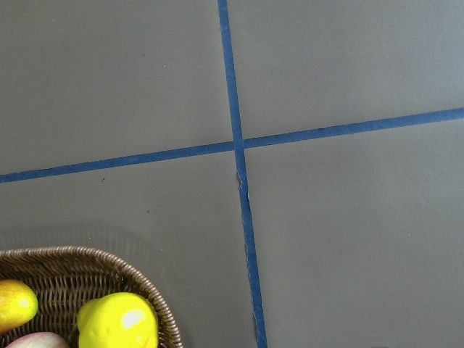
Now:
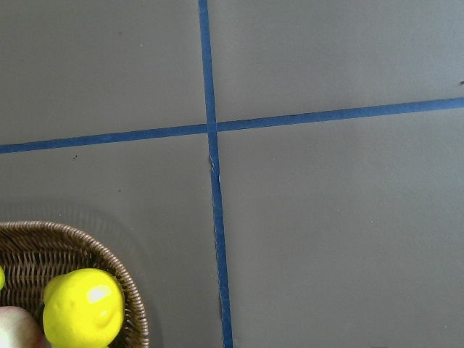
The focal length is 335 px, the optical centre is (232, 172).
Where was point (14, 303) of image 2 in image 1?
[47, 328]
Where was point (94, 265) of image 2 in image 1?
[126, 288]
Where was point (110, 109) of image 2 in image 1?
[136, 130]
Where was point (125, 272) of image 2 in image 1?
[159, 295]
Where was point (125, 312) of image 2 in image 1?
[159, 336]
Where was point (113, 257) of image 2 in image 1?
[146, 280]
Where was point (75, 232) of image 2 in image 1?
[107, 256]
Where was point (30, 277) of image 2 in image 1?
[62, 301]
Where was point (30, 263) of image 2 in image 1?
[61, 287]
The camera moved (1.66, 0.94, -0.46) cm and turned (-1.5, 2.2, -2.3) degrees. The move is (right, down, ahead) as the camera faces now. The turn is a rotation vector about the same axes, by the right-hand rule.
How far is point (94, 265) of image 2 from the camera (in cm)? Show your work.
In image 1: (126, 288)
Lens distortion: small
With the camera's turn undone = (126, 288) rotated by (1.5, -2.2, 2.3) degrees = (108, 275)
Parallax in x = 108 − 94 = 14 px
Pixels from centre = 108 − 232 = -124 px
Depth = (focal length × move right − pixels from centre × move ahead) ÷ parallax = (335 × 1.66 − (-124) × (-0.46)) ÷ 14 = (556.1 − 57.04) ÷ 14 = 499.06 ÷ 14 = 35.6 cm
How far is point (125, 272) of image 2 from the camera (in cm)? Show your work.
In image 1: (159, 295)
Lens distortion: small
With the camera's turn undone = (159, 295) rotated by (1.5, -2.2, 2.3) degrees = (141, 283)
Parallax in x = 141 − 125 = 16 px
Pixels from centre = 141 − 232 = -91 px
Depth = (focal length × move right − pixels from centre × move ahead) ÷ parallax = (335 × 1.66 − (-91) × (-0.46)) ÷ 16 = (556.1 − 41.86) ÷ 16 = 514.24 ÷ 16 = 32.1 cm
